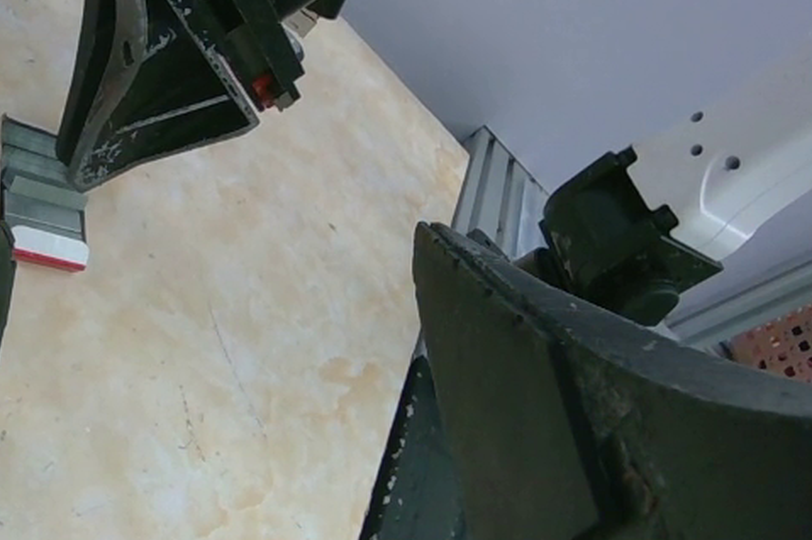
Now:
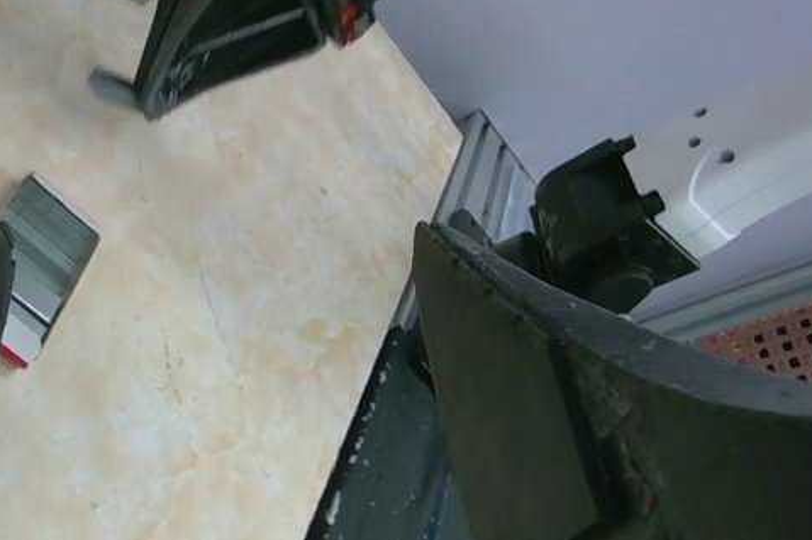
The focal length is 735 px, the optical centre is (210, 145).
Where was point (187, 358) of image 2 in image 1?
[207, 412]
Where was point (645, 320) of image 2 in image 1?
[678, 322]
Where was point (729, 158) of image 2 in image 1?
[735, 164]
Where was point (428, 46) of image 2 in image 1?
[425, 68]
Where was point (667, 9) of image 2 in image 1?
[658, 9]
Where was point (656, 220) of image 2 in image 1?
[672, 235]
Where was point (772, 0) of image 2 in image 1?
out of view
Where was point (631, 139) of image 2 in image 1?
[632, 150]
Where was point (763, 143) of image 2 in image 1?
[766, 146]
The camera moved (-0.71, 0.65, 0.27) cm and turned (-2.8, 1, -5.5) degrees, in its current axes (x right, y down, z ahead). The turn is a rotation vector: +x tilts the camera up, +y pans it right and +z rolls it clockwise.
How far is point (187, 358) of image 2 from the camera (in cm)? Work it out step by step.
Match in image 1: (207, 412)
Lens distortion: small
Without the rotation = (207, 412) rotated by (2.8, -1, 5.5) degrees = (171, 370)
Disparity in x = 171 - 187 = -16 px
Pixels from centre = 171 - 210 = -39 px
Depth = (focal length * move right - pixels from centre * move ahead) / disparity = (735 * (-0.71) - (-39) * 0.27) / (-16) = (-521.85 - (-10.53)) / (-16) = -511.32 / (-16) = 32.0 cm
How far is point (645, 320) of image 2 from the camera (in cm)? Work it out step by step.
Match in image 1: (678, 322)
Lens distortion: small
Without the rotation = (678, 322) rotated by (2.8, -1, 5.5) degrees = (638, 325)
Disparity in x = 638 - 645 = -7 px, too small to triangulate
Depth by eye ~ 79.9 cm
